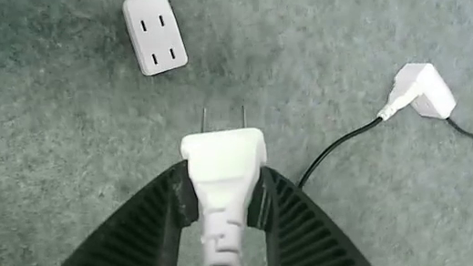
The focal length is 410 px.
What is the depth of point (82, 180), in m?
0.272
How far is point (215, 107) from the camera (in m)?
0.299
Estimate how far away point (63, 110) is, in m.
0.265
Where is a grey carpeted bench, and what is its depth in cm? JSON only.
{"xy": [54, 131], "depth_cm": 26.4}
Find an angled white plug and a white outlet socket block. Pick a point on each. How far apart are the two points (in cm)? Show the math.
Angled white plug: pixel (424, 89), depth ≈ 32.9 cm
White outlet socket block: pixel (155, 33), depth ≈ 26.4 cm
Gap in the image plane ≈ 20.2 cm
Depth gap = 32.9 - 26.4 = 6.5 cm
Straight-line distance = √(gap in the image plane² + depth gap²) = √(20.2² + 6.5²) = 21.2 cm
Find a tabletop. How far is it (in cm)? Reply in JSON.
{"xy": [363, 4], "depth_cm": 33.6}
